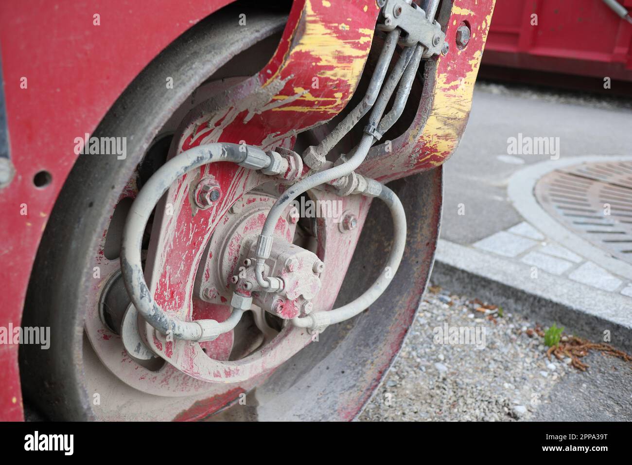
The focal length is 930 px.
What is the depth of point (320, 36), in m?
1.38
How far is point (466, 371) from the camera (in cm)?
226.5
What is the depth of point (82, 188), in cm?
128.8
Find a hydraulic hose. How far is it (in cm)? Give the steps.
Pixel: (340, 168)
Endpoints: (254, 276), (408, 48)
Size in pixels = √((408 - 254)² + (276 - 48)²) = 275 px
Actual size ≈ 45.0 cm
Depth = focal length · actual size / size in pixels = 930 · 45.0 / 275 = 152.2 cm
